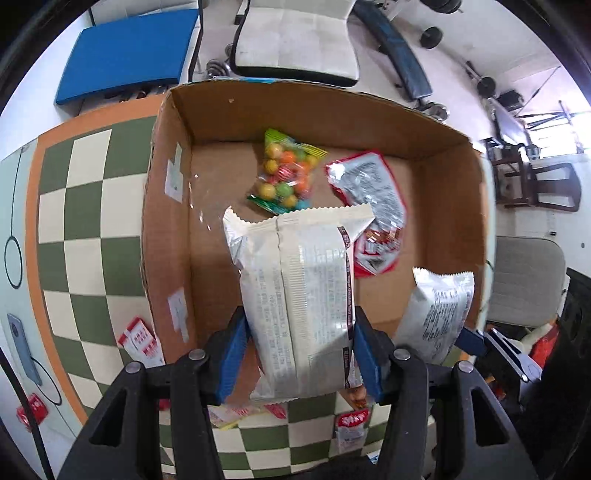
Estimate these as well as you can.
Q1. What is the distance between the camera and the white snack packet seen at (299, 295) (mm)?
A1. 102 mm

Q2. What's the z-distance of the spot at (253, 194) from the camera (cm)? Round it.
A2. 24 cm

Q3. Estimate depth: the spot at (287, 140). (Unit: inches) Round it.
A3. 9 in

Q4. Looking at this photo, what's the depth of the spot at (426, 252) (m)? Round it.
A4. 0.31 m

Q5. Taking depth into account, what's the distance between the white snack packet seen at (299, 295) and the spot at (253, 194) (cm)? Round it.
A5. 17 cm

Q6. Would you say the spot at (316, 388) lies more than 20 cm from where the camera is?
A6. No

